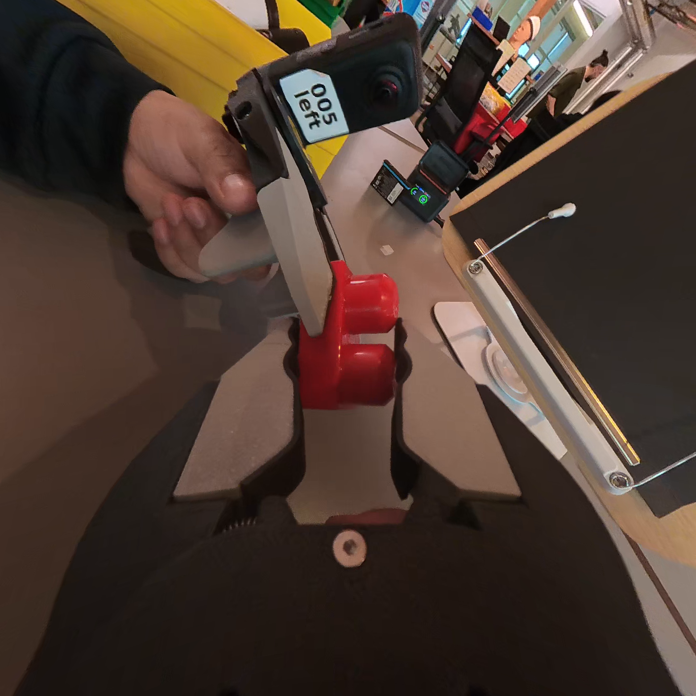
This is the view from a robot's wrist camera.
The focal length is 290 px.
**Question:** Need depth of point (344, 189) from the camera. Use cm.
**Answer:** 40.5 centimeters

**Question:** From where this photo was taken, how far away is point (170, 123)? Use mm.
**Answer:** 150 millimeters

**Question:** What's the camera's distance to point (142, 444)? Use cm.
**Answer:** 14.9 centimeters

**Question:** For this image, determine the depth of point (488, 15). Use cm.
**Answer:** 412.9 centimeters

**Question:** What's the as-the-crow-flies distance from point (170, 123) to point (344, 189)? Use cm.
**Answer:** 28.9 centimeters

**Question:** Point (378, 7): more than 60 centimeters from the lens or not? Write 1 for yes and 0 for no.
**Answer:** 1

